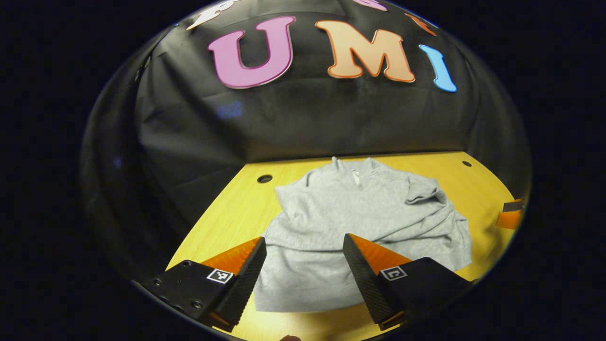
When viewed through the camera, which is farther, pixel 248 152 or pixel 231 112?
pixel 248 152

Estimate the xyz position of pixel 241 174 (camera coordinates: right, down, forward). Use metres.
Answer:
(-0.226, 0.017, 0.530)

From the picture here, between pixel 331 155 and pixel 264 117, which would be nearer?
pixel 264 117

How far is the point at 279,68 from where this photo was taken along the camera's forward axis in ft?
1.209

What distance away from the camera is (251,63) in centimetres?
35.0

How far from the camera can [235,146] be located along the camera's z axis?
544 millimetres

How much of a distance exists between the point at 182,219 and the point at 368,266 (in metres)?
0.779

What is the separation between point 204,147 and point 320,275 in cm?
59.0

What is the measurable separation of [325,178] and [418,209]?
26.1 cm

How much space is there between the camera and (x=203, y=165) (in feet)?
1.695

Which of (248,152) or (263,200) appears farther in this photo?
(248,152)

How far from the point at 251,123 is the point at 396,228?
0.526 metres

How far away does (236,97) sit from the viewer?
1.378 ft

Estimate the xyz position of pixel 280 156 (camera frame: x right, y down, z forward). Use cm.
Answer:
(-8.4, -6.0, 57.3)

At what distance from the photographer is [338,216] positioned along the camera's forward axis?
0.837 feet

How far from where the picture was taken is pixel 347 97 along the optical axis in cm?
43.4

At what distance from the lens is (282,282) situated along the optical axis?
0.169 metres

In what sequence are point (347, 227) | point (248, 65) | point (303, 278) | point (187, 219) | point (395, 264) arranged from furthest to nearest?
point (187, 219)
point (248, 65)
point (347, 227)
point (303, 278)
point (395, 264)

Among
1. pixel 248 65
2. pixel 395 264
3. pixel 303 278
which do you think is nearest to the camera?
pixel 395 264

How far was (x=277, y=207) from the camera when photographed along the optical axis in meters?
0.352

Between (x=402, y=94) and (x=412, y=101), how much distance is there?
5.3 centimetres

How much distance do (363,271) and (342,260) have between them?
0.488ft

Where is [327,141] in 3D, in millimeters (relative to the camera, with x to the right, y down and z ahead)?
(85, -119, 525)
